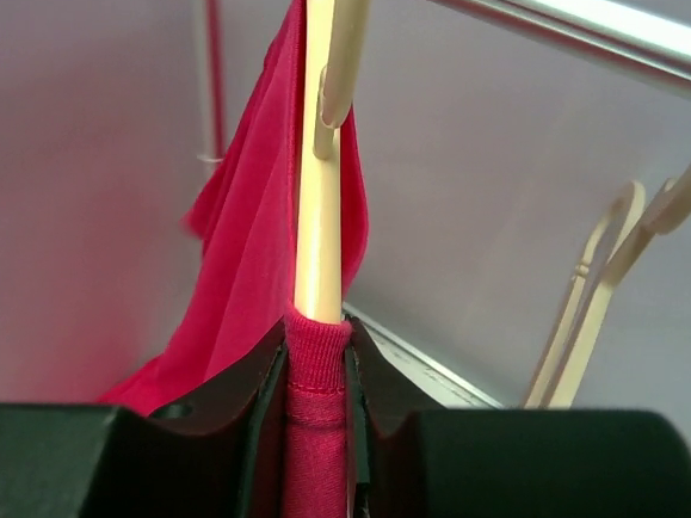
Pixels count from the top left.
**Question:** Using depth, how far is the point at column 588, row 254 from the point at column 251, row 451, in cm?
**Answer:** About 42.9 centimetres.

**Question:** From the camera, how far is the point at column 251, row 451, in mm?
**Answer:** About 64 millimetres.

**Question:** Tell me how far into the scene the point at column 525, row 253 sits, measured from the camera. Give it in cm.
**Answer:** About 47.3 centimetres.

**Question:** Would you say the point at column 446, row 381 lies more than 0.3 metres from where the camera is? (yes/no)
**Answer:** Yes.

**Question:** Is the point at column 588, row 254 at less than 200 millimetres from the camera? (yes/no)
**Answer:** No.

